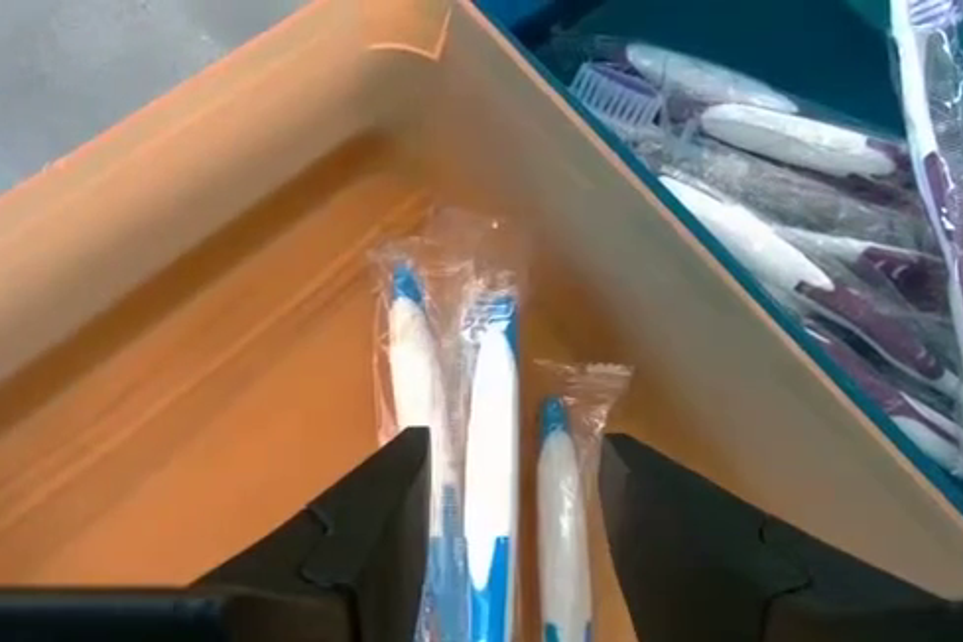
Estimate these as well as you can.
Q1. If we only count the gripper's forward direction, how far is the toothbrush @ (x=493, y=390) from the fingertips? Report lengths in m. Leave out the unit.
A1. 0.037

